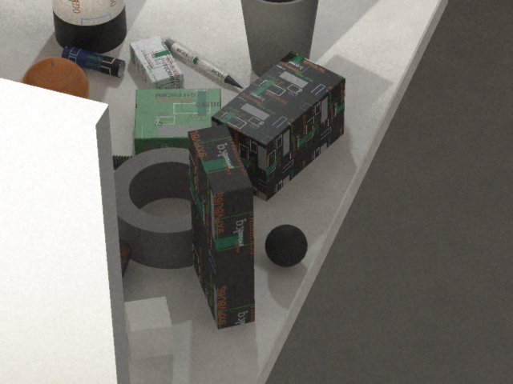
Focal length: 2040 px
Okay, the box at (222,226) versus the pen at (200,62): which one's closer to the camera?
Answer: box
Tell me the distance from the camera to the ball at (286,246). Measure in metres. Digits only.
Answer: 1.88
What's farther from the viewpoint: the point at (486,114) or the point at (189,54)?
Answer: point at (486,114)
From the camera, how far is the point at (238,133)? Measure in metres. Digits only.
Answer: 1.93
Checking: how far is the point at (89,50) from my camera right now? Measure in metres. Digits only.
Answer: 2.12
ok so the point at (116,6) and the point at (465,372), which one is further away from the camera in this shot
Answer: point at (465,372)
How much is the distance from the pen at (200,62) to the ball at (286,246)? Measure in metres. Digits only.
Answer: 0.31
